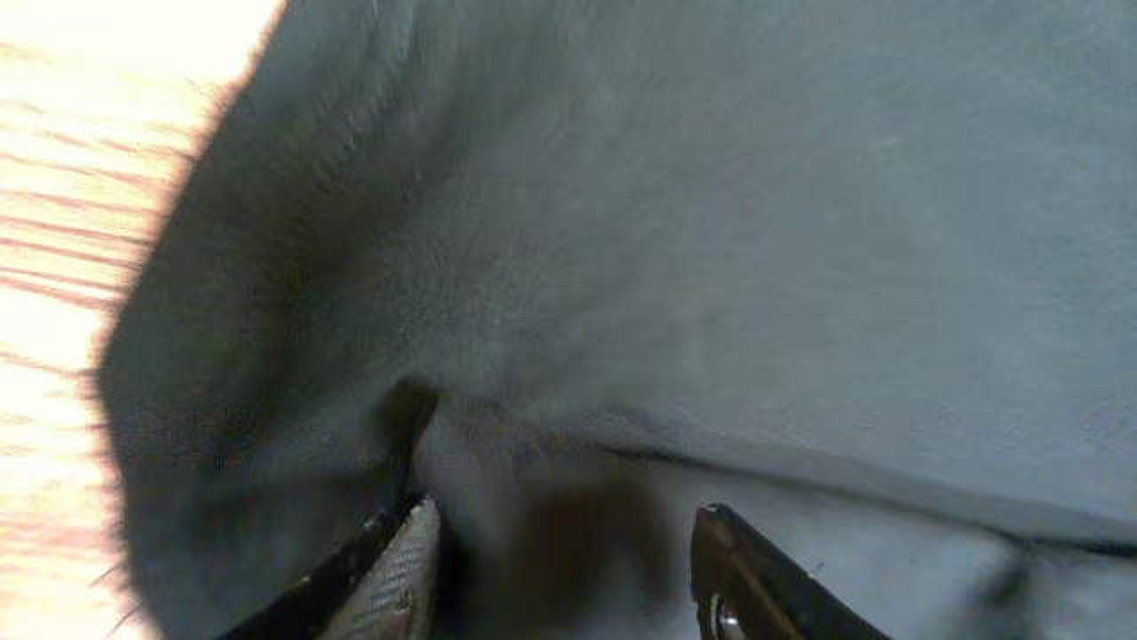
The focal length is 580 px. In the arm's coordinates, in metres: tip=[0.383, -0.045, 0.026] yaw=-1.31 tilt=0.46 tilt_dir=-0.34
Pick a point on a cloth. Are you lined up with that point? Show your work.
Cloth: at (723, 232)
Going straight down, the gripper lands at: (532, 472)
Gap right in the image ≈ 0.046 m
Gap up in the image ≈ 0.051 m
Image right, in the arm's axes = (cos(yaw), sin(yaw)) = (cos(-1.31), sin(-1.31)) = (0.258, -0.966)
Image up, in the arm's axes = (-sin(yaw), cos(yaw)) = (0.966, 0.258)
Move = gap right * image right + gap up * image up = 0.046 * (0.258, -0.966) + 0.051 * (0.966, 0.258) = (0.061, -0.031) m
Target = tip + move = (0.383, -0.045) + (0.061, -0.031) = (0.444, -0.076) m
Distance to move = sqrt(0.061^2 + (-0.031)^2) = 0.068 m
Lined up (within 0.02 m)? 0.068 >= 0.02, so no
